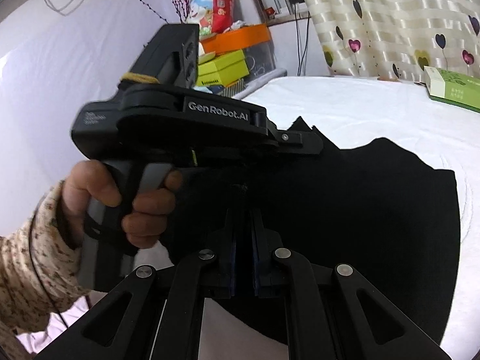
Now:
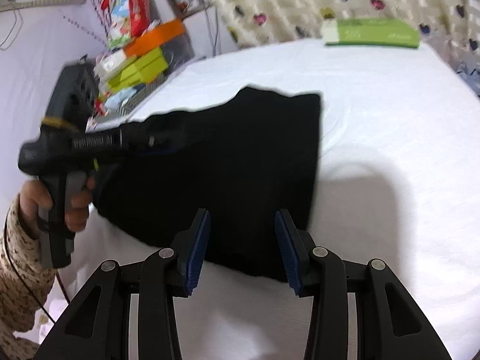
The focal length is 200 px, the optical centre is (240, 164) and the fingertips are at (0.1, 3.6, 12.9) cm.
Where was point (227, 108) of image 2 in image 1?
[362, 154]
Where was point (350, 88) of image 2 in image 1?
[466, 166]
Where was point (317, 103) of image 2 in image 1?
[454, 182]
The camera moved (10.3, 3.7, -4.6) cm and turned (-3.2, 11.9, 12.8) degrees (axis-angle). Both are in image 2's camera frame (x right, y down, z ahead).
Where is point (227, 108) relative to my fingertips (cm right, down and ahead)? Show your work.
Match in image 1: (362, 154)
Lens distortion: too large to triangulate
Estimated depth ≈ 27.0 cm
Right of the camera ≈ -1.8 cm
Down from the camera ≈ -7.8 cm
Offset = (right, down, depth) − fingertips = (-1.8, -7.8, 27.0) − (0.1, 3.6, 12.9) = (-1.9, -11.4, 14.1) cm
If I closed now, would that point be between the fingertips? no
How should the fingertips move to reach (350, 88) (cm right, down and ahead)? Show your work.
Match in image 1: (466, 166)
Lens distortion: too large to triangulate
Estimated depth ≈ 22.4 cm
Right of the camera ≈ 14.8 cm
Down from the camera ≈ -10.2 cm
Offset = (right, down, depth) − fingertips = (14.8, -10.2, 22.4) − (0.1, 3.6, 12.9) = (14.7, -13.8, 9.5) cm
If I closed now, would that point be between the fingertips? no
